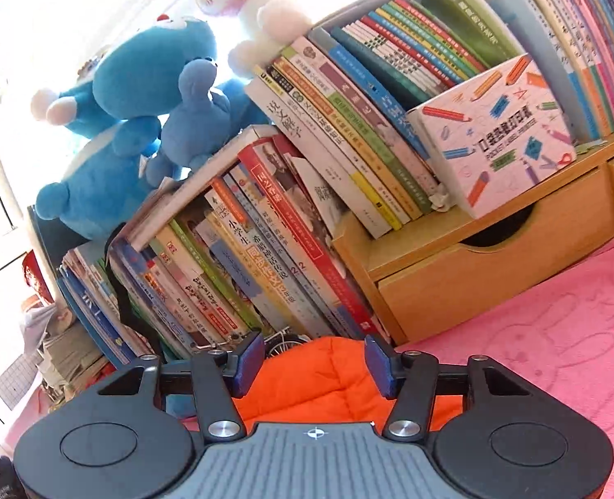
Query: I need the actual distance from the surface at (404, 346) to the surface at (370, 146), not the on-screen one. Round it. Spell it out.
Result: eighteen centimetres
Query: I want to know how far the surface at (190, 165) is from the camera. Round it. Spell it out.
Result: twenty-eight centimetres
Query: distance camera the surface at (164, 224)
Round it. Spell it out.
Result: thirty centimetres
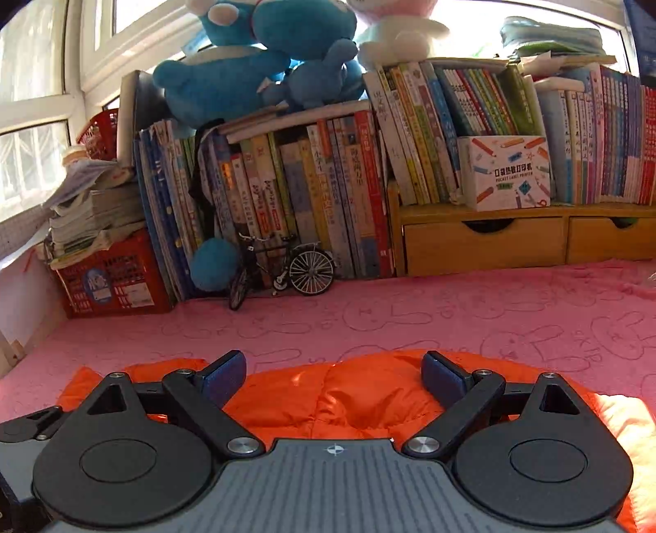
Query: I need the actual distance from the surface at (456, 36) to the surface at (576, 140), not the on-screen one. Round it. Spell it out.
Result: twenty-four centimetres
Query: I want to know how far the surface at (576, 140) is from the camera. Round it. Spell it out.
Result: twenty-nine centimetres
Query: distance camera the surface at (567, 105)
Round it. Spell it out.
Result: twenty-seven centimetres
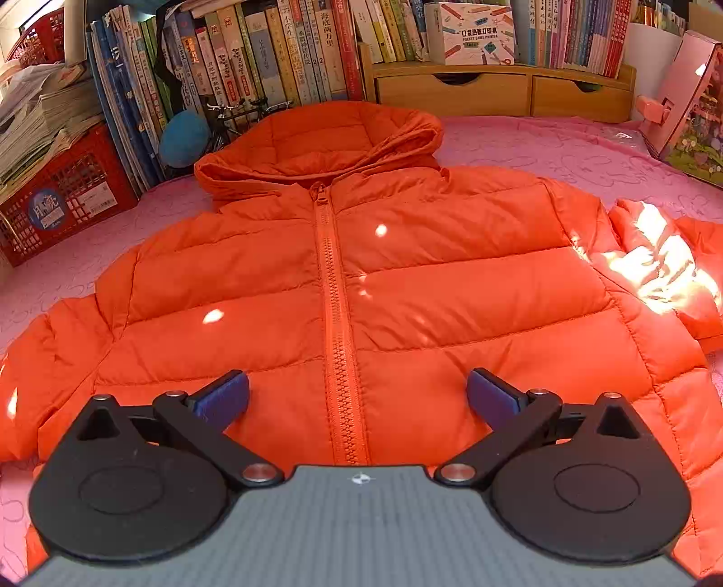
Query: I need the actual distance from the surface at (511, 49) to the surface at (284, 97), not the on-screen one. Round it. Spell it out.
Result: thirty-three centimetres
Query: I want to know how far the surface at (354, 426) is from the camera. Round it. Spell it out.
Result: thirteen centimetres
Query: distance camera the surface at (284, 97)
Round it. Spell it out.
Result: forty-one centimetres
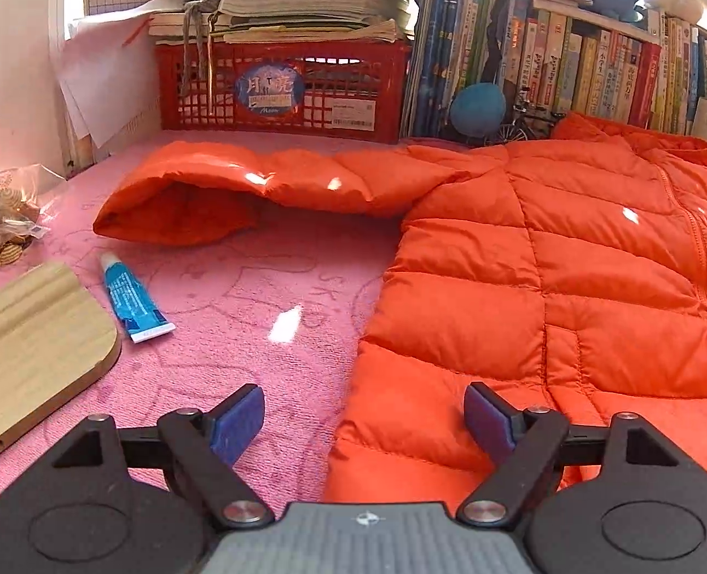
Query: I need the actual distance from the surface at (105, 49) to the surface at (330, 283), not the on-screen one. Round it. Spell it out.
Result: forty-six centimetres
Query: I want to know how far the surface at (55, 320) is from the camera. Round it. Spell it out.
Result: eighteen centimetres
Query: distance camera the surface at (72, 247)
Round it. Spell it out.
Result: twenty-six centimetres
